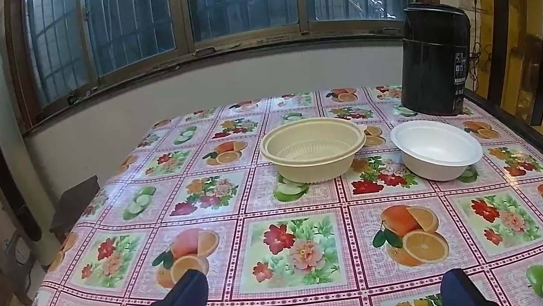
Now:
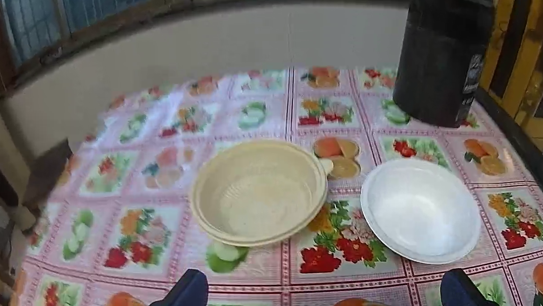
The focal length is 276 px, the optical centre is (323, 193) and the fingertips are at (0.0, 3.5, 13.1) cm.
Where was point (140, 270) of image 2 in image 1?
[210, 211]
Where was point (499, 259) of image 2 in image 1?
[506, 182]
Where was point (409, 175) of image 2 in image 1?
[423, 131]
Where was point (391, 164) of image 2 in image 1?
[408, 125]
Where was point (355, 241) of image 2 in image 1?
[391, 175]
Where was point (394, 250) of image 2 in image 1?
[423, 175]
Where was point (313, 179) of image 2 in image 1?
[353, 136]
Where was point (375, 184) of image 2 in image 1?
[399, 134]
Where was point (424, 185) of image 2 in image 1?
[436, 138]
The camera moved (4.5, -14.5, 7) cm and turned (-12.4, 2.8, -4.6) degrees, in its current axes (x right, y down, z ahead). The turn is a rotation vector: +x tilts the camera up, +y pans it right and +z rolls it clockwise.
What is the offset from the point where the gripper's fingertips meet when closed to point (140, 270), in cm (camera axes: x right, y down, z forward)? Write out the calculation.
Match in image 1: (210, 211)
Lens distortion: too large to triangulate
Depth by eye ~ 25.0 cm
Right of the camera ~ -20.4 cm
Down from the camera ~ 8.5 cm
Offset = (right, down, depth) - fingertips = (-20.4, 8.5, 25.0) - (0.0, 3.5, 13.1) = (-20.4, 5.0, 11.9) cm
If I closed now, would that point be between the fingertips? no
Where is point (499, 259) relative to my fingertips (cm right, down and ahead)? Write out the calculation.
Match in image 1: (506, 182)
Lens distortion: too large to triangulate
Depth by eye ~ 26.7 cm
Right of the camera ~ 20.4 cm
Down from the camera ~ 7.7 cm
Offset = (right, down, depth) - fingertips = (20.4, 7.7, 26.7) - (0.0, 3.5, 13.1) = (20.4, 4.2, 13.6) cm
If I closed now, would that point be between the fingertips? no
